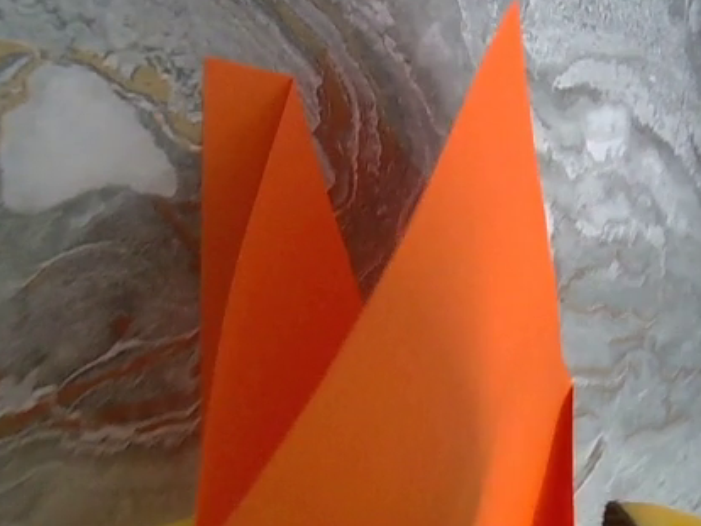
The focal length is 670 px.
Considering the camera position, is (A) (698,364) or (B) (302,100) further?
(A) (698,364)

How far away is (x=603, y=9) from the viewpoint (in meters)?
0.168

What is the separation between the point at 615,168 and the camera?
176 mm

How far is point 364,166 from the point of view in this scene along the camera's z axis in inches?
4.71

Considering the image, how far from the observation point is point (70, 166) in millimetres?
89

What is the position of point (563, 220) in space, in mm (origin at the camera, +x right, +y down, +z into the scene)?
(53, -11, 161)

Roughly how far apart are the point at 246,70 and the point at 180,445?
0.057m

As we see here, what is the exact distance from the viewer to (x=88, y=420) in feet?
0.300

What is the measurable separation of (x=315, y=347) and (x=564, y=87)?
9.6cm

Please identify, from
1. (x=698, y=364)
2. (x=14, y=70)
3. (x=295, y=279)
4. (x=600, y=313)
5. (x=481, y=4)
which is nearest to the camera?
(x=14, y=70)

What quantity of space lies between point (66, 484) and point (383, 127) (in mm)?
76

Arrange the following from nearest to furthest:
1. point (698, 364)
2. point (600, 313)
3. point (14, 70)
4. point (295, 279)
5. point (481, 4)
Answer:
point (14, 70)
point (295, 279)
point (481, 4)
point (600, 313)
point (698, 364)

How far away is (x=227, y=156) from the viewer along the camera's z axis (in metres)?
0.102

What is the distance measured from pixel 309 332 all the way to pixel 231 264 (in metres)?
0.016

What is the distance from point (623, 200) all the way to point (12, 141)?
15.2cm

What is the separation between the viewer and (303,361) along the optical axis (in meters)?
0.104

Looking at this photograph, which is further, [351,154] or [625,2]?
[625,2]

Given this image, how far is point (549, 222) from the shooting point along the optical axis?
15.7cm

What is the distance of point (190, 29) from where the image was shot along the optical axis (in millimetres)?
98

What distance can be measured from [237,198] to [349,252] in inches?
0.92

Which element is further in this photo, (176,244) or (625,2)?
(625,2)

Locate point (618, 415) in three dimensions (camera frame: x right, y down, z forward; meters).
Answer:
(0.079, 0.045, 0.186)

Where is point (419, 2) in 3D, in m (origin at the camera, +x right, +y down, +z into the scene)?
(0.013, -0.049, 0.126)
